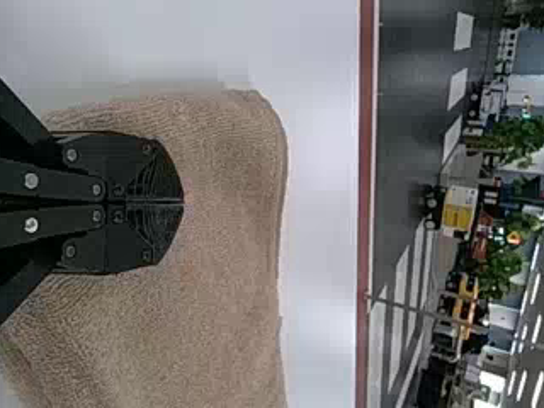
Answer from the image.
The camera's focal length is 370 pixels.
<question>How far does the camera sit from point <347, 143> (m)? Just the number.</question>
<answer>0.44</answer>
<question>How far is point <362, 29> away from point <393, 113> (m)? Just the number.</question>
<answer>1.12</answer>
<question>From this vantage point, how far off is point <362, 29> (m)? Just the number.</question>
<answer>2.53</answer>
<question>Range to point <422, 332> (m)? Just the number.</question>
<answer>7.18</answer>
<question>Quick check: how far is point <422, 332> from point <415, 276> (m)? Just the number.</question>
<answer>2.34</answer>
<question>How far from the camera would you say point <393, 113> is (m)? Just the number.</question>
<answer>3.46</answer>
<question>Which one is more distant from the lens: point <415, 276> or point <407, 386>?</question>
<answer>point <407, 386></answer>
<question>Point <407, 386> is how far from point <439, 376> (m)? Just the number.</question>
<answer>2.23</answer>
